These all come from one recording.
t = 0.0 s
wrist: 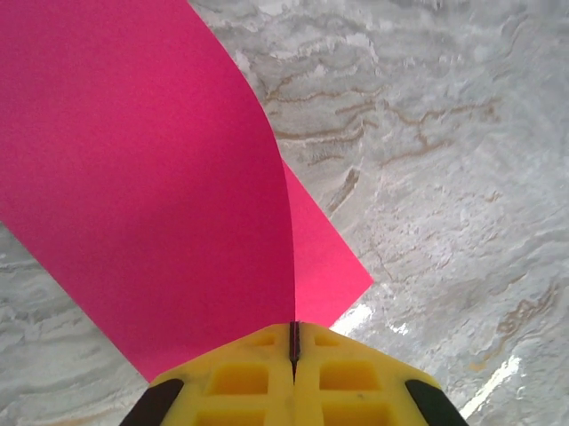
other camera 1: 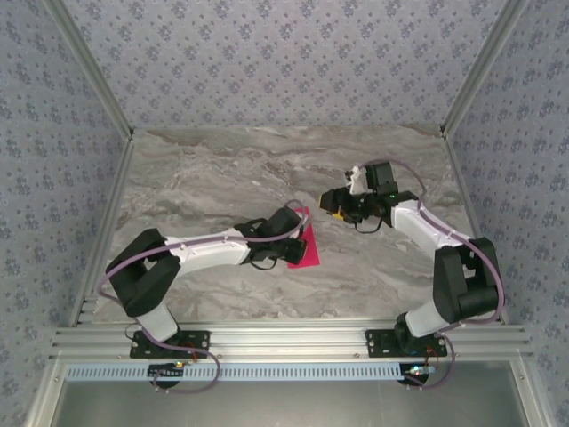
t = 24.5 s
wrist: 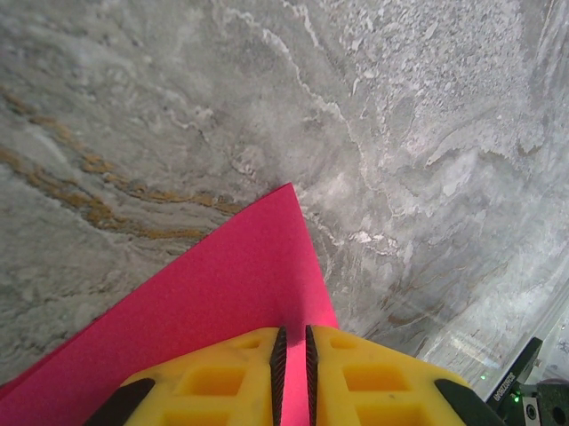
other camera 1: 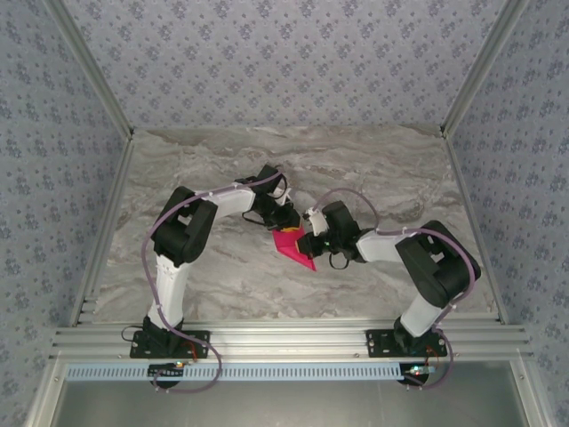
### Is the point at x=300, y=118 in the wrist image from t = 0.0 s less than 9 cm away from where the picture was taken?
no

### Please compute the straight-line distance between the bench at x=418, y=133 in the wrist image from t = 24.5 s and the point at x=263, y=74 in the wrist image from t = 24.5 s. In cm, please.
5.9

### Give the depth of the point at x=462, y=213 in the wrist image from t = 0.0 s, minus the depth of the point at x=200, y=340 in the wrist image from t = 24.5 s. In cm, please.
10.6

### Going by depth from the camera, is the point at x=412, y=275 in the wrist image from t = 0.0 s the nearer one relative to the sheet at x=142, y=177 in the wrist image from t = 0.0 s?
no

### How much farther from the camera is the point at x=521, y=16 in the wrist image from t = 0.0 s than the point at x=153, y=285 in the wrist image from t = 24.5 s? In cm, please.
14.4

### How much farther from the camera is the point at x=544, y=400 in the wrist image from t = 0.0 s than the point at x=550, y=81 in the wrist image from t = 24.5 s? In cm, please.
2.8

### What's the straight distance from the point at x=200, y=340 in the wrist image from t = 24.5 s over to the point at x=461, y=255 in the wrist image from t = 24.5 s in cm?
13.5

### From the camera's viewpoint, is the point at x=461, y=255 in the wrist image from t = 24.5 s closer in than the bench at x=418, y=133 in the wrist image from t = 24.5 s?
no

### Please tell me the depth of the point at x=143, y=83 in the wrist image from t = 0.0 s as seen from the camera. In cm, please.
13.3

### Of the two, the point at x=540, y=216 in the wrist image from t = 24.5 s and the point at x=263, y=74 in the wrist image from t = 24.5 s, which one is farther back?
point at x=540, y=216 in the wrist image from t = 24.5 s

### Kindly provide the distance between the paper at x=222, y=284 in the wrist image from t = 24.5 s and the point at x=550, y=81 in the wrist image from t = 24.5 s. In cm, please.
18.2

